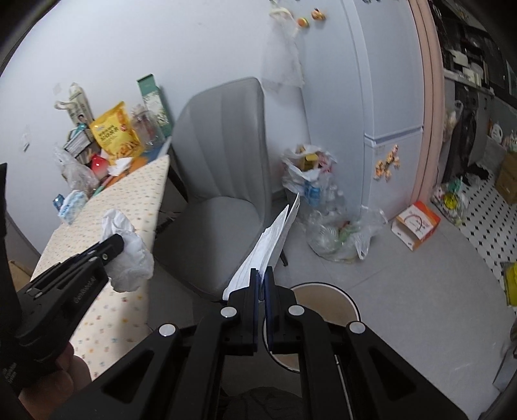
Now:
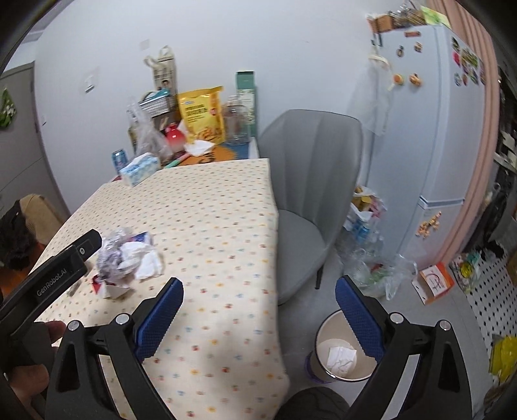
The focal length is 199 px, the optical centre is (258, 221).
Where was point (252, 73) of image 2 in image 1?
[151, 76]
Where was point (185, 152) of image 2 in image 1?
[109, 176]
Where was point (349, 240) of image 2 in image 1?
[305, 204]
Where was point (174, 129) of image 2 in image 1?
[96, 157]
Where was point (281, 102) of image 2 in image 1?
[190, 91]
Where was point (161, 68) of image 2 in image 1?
[73, 105]
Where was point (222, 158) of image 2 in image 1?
[135, 169]
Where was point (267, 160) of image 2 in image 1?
[167, 156]
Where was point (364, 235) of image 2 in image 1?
[315, 195]
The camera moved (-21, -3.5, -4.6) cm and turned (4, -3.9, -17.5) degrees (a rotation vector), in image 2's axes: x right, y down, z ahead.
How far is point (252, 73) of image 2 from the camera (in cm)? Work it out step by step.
Same point in image 1: (151, 76)
Lens distortion: too large to triangulate
Depth by eye ~ 77.7 cm
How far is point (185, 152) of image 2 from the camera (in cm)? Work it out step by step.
Same point in image 1: (109, 176)
Lens distortion: too large to triangulate
Depth by eye ~ 80.1 cm
